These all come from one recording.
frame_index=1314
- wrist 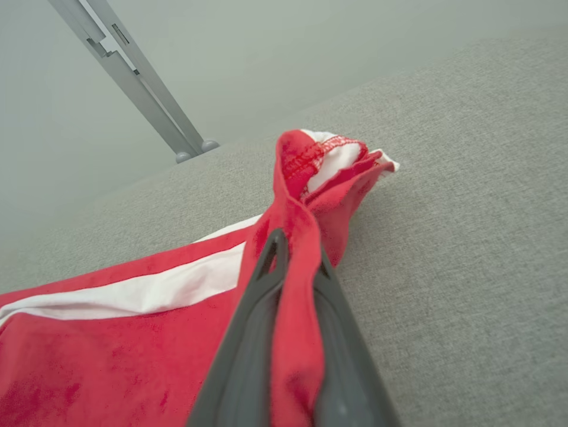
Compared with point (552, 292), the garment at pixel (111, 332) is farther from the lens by 4 cm.
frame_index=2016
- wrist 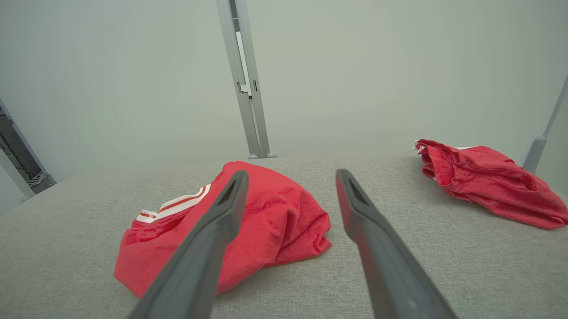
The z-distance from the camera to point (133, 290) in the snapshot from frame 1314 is 18 cm.
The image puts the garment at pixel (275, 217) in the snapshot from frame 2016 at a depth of 22 cm.
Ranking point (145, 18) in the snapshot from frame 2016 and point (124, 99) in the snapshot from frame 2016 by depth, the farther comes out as point (124, 99) in the snapshot from frame 2016.
